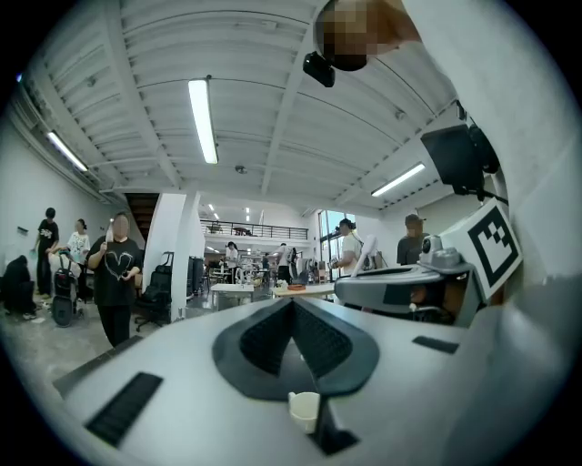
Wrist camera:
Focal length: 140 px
Pixel (191, 197) — depth? Measure in centimeters.
244
Pixel (296, 131) — depth? Measure in centimeters.
153
Pixel (225, 128) — depth? Measure in centimeters.
150
